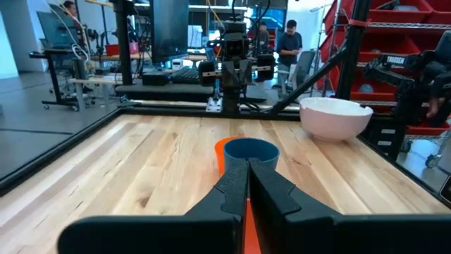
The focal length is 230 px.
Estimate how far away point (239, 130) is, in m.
0.668
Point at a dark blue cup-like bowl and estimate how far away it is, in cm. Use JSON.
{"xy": [246, 148], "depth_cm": 35.7}
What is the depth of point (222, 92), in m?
0.757
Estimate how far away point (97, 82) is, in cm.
244.5
